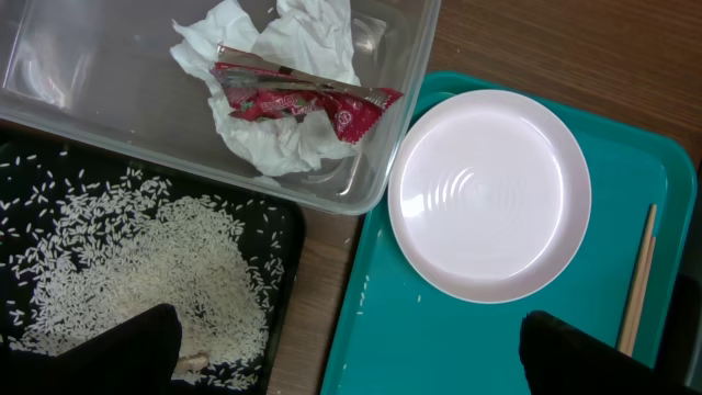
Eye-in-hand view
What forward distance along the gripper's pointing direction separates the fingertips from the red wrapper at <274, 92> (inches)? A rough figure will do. 7 inches
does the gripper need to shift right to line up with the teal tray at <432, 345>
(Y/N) Y
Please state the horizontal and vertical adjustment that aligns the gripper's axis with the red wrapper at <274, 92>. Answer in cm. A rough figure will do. left by 5 centimetres, up by 3 centimetres
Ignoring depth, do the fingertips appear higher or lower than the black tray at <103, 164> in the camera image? lower
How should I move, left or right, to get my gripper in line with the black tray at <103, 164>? left
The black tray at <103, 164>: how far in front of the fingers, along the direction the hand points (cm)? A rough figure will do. 21 centimetres
